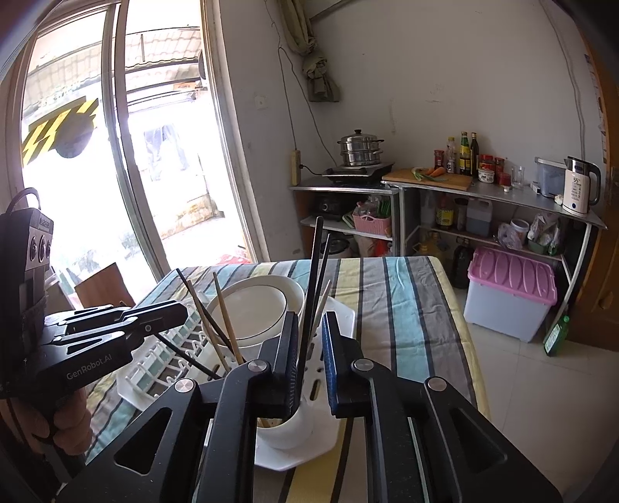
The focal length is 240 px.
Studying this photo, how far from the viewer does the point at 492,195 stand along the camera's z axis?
779mm

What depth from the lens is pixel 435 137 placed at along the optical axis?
3.857 feet

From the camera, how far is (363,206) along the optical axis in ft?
4.34

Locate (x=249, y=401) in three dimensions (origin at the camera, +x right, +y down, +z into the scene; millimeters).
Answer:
(-17, 42, 61)

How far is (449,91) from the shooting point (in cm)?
95.7

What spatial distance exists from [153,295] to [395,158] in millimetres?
1537

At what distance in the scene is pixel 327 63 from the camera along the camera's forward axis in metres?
1.32

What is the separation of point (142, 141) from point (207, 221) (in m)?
1.52

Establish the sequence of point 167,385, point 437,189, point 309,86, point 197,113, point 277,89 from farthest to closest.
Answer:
point 197,113
point 309,86
point 277,89
point 437,189
point 167,385

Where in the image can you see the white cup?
(288,430)

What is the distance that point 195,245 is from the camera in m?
2.80

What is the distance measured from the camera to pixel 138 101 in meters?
1.83

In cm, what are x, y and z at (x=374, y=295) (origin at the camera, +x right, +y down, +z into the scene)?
(12.2, 6.6, 42.3)

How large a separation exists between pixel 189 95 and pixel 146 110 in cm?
66.0

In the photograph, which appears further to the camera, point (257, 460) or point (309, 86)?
point (309, 86)

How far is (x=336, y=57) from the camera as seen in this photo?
125.9 centimetres

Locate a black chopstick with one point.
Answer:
[313, 279]

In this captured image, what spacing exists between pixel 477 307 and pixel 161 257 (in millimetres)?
1699

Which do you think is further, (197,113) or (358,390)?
(197,113)
